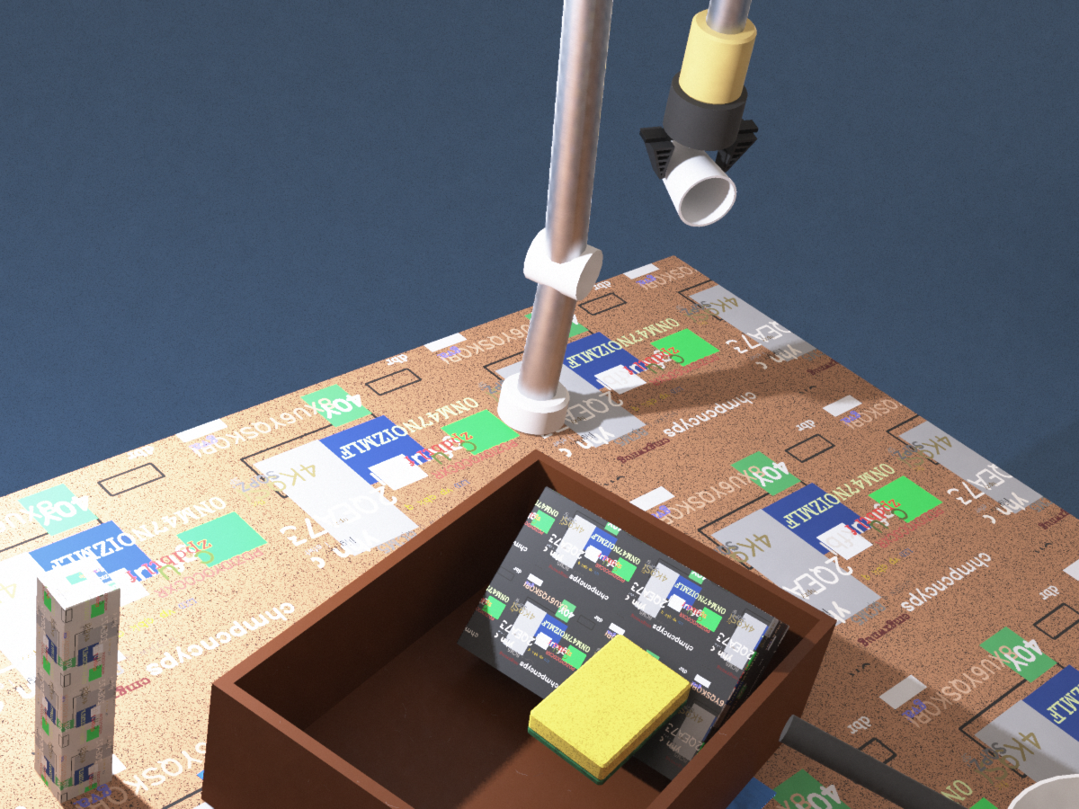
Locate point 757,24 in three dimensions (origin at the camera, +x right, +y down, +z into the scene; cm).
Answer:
(60.5, -105.4, 473.9)

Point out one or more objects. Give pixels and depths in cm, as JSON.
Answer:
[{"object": "box", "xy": [631, 595], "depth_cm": 134.2}]

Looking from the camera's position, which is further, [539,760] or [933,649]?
[933,649]

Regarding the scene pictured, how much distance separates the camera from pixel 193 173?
3.513 meters

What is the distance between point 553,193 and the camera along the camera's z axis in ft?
5.084

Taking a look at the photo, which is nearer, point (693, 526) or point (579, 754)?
point (579, 754)

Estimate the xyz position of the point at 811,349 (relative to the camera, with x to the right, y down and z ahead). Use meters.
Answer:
(0.308, -0.063, 1.937)

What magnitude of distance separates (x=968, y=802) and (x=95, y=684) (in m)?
0.706

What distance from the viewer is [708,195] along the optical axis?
187.4 cm

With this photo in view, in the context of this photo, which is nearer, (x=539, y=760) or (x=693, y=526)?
(x=539, y=760)

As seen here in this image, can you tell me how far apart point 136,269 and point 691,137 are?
5.465 feet

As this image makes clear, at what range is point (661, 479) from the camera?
5.527ft

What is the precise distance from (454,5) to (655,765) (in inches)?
135.44

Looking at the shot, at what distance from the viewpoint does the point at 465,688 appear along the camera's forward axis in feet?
4.584

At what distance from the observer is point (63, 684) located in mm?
1166

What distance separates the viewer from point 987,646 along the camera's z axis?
5.133ft

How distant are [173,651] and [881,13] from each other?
13.304 ft

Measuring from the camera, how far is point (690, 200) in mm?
1876
